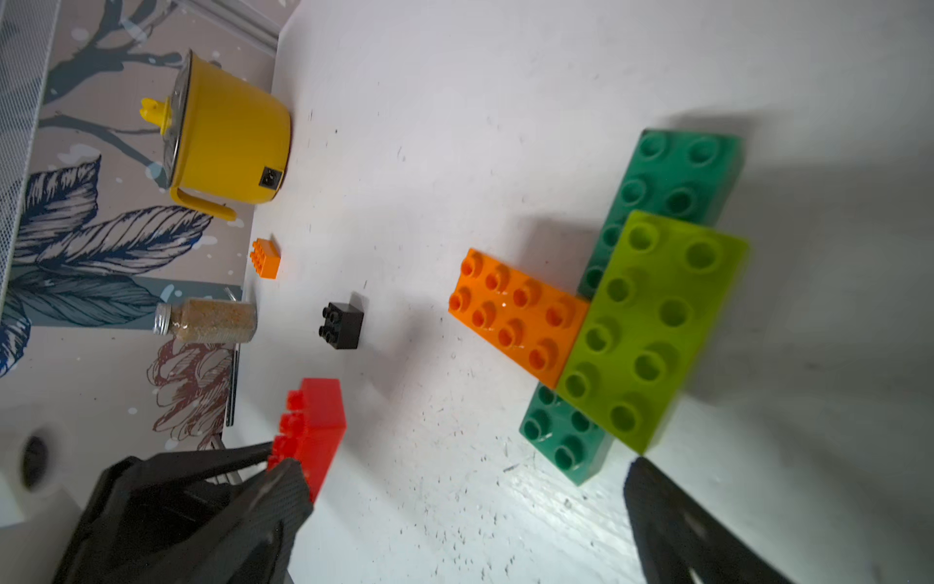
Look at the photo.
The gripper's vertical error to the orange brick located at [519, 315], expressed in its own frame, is 2.0 centimeters up.
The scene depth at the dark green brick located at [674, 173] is 11.4 centimeters.
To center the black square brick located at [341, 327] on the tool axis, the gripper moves 10.5 centimeters left and 6.2 centimeters down.
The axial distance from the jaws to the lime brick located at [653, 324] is 2.1 centimeters.
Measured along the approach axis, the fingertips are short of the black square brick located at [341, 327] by 17.0 centimeters.
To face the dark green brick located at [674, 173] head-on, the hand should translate 7.2 centimeters right and 7.0 centimeters up.
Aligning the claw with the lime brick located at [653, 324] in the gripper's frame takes 5.6 centimeters right and 3.5 centimeters up.
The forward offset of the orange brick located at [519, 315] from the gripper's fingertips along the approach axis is 5.2 centimeters.
